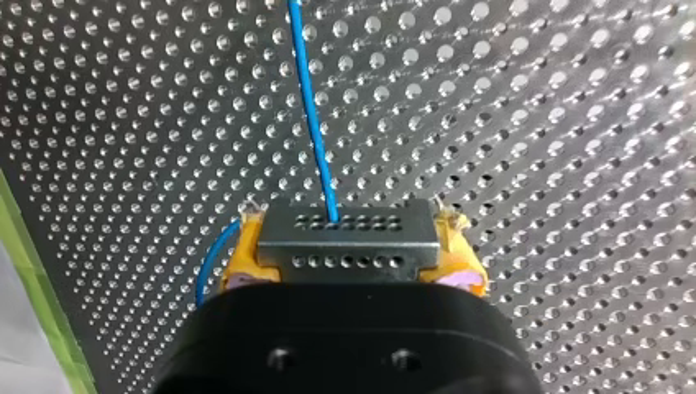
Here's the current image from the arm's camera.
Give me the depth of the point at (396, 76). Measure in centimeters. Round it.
30 cm
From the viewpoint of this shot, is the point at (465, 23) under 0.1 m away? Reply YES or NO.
NO
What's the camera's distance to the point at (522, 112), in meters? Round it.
0.28 m
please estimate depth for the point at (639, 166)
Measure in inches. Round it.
11 in
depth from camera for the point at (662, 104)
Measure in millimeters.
262 mm
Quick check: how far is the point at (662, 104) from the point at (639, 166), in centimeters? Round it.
4 cm
